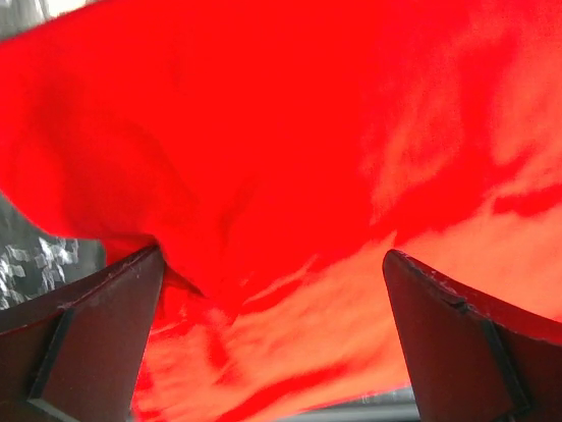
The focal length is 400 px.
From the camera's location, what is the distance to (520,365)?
68 mm

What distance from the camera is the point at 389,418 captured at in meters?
0.284

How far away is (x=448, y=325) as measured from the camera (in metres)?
0.097

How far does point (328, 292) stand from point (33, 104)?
13.7 cm

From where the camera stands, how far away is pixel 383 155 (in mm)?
154

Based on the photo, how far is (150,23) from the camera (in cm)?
11.6

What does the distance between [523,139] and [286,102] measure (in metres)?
0.102

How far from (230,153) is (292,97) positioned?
0.029 meters

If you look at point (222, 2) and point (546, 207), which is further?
point (546, 207)

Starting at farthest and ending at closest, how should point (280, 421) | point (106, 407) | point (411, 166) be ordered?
point (280, 421) → point (411, 166) → point (106, 407)

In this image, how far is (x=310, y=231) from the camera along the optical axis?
0.541ft

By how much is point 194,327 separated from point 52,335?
10.3cm

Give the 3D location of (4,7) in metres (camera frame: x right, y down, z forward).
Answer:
(-0.077, -0.057, 0.109)

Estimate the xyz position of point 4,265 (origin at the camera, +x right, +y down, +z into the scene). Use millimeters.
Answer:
(-106, 21, 150)

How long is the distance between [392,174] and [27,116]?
0.425ft

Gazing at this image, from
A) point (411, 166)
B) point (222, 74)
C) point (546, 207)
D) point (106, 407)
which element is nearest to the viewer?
point (106, 407)

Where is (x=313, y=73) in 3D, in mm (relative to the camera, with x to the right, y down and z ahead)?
(11, -46, 132)

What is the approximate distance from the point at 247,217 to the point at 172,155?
3.7cm

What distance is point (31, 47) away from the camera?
0.112 metres

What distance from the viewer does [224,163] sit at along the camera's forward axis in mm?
142

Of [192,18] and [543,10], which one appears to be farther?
[543,10]

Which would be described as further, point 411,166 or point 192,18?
point 411,166

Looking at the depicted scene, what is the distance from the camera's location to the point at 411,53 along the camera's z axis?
13.6 centimetres
